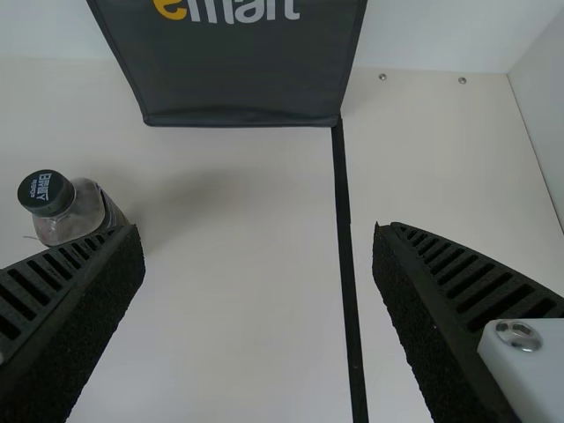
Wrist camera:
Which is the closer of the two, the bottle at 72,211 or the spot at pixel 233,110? The bottle at 72,211
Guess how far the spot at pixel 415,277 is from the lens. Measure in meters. Approximately 0.086 m
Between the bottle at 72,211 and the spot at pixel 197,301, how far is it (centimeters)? Approximately 17.6 cm
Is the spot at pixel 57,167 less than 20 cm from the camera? No
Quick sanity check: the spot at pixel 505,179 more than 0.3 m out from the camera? Yes
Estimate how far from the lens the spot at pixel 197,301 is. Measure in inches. Approximately 16.4 in
